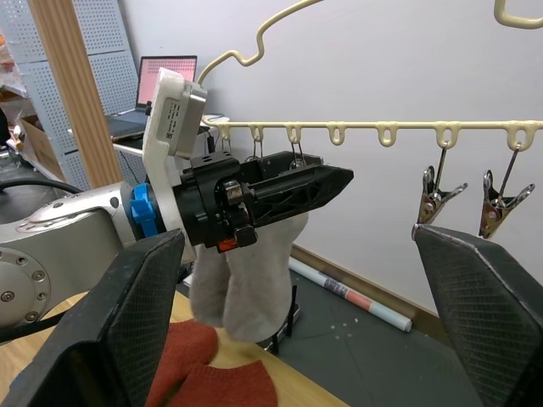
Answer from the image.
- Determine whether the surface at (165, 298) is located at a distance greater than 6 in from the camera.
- No
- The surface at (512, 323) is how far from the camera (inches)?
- About 2.5 in
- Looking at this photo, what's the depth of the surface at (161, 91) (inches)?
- About 6.7 in
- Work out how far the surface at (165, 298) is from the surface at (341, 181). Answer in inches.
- About 6.3 in
